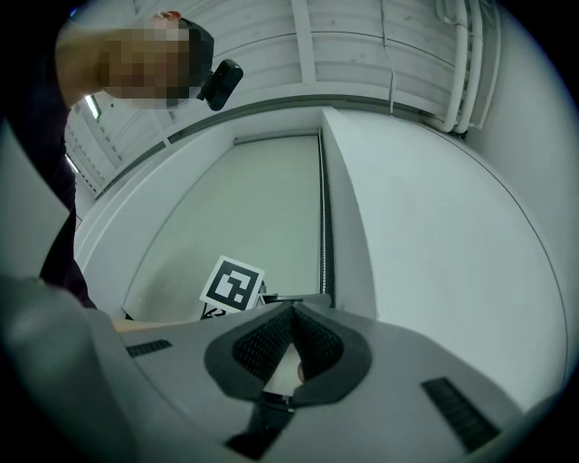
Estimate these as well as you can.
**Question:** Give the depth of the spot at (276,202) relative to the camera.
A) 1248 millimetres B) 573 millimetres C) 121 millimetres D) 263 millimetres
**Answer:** B) 573 millimetres

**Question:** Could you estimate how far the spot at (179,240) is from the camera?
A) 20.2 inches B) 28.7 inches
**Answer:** A) 20.2 inches

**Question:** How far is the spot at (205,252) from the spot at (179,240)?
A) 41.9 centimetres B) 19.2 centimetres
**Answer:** B) 19.2 centimetres

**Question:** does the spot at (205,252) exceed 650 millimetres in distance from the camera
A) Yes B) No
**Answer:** B) No

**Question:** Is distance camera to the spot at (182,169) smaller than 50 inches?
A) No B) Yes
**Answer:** B) Yes

